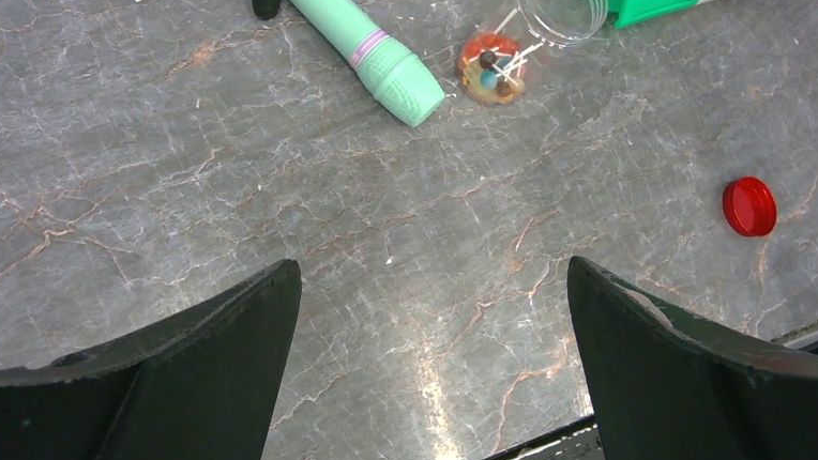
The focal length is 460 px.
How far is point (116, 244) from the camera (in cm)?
28.9
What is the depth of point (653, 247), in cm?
43.8
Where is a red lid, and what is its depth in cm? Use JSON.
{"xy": [750, 207], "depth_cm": 48.4}
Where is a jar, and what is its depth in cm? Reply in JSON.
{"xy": [551, 12], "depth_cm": 30.6}
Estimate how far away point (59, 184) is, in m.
0.284
